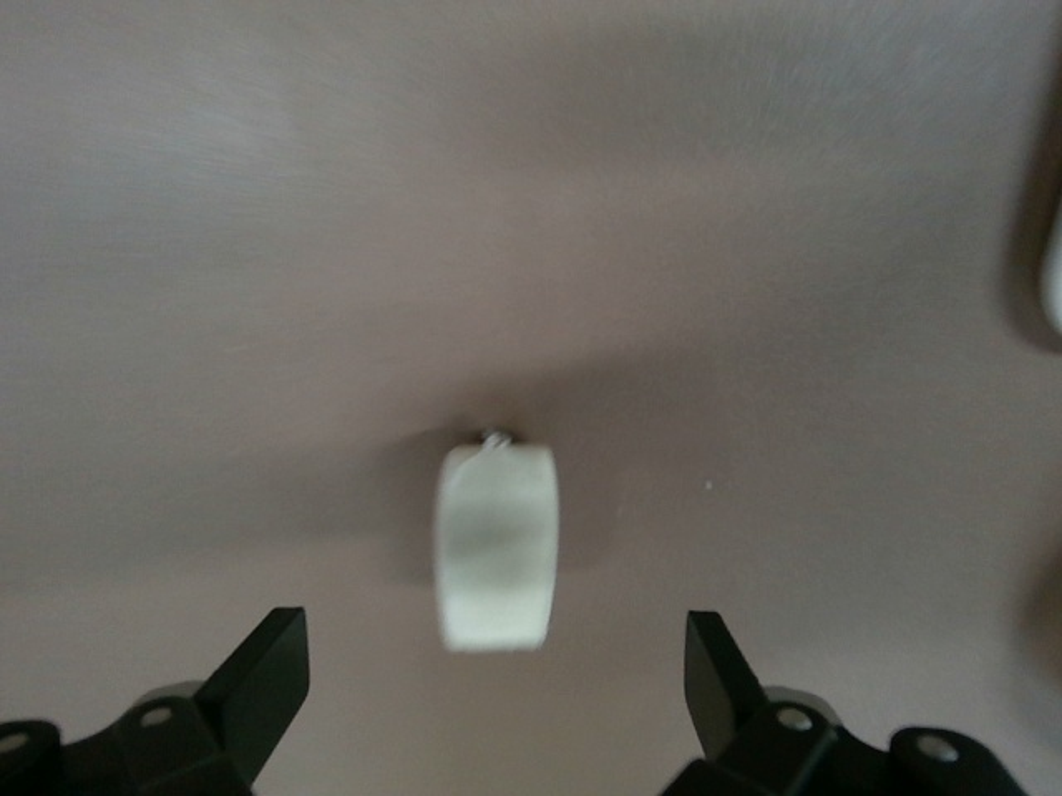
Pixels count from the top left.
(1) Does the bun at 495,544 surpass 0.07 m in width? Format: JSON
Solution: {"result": false}
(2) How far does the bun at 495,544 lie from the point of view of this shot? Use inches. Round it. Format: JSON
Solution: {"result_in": 8}
